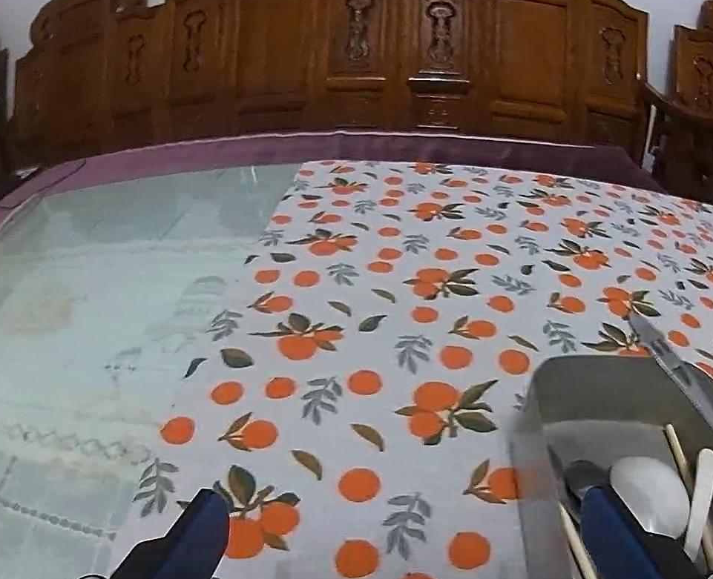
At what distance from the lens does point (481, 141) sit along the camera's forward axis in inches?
42.27

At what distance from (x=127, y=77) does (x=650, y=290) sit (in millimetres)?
1507

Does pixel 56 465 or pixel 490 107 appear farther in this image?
pixel 490 107

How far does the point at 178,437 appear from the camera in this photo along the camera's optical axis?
252 millimetres

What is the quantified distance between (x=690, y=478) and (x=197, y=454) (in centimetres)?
29.2

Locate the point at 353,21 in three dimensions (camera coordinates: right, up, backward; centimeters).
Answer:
(-2.8, 75.5, -111.7)

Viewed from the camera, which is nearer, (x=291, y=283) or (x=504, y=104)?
(x=291, y=283)

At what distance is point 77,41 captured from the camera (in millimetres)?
1191

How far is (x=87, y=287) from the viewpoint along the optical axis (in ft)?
1.360

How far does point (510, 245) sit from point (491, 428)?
229mm

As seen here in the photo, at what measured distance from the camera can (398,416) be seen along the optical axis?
260 mm

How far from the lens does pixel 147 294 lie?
39.1cm

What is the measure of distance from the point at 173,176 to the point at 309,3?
31.46 inches

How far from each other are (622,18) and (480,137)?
603 mm

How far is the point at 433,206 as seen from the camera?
0.501 m

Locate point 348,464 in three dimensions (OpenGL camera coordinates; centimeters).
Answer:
(-0.6, -9.4, -23.4)

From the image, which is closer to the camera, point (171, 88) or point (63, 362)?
point (63, 362)

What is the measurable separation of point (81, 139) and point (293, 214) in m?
1.291

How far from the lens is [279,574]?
18.1 cm

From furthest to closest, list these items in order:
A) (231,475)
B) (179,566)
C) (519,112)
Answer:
(519,112)
(231,475)
(179,566)

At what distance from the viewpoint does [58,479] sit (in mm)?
231

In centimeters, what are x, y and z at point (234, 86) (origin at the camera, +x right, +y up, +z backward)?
(-36.4, 60.2, -121.3)

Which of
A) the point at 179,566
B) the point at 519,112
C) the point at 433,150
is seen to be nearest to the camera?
the point at 179,566
